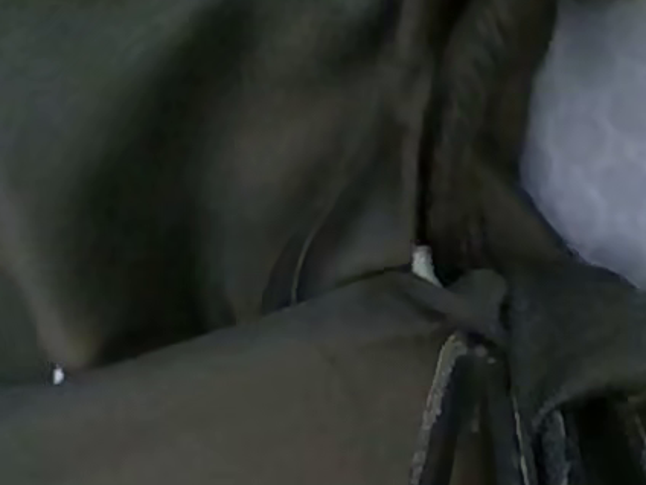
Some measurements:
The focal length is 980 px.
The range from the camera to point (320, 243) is 12.9 cm.
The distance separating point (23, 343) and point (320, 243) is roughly 4.8 cm.
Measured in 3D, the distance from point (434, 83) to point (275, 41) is 2.0 cm.
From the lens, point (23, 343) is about 14.6 cm away.
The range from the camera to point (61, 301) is 13.6 cm.
